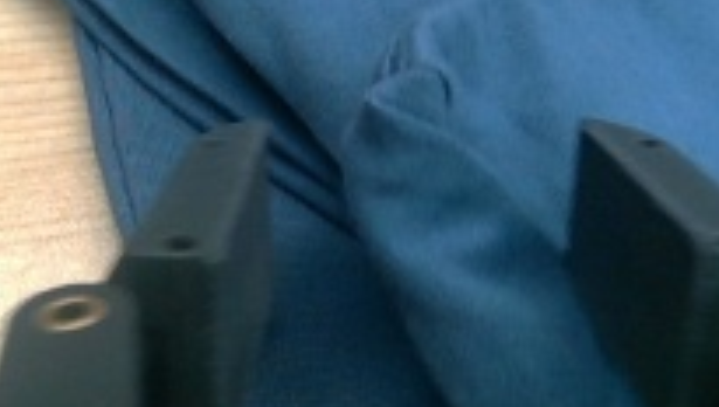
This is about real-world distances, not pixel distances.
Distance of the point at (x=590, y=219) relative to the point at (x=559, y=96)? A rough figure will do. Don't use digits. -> Five centimetres.
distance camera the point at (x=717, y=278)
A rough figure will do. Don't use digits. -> Seven centimetres.
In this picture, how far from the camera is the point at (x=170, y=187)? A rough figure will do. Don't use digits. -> Eight centimetres.
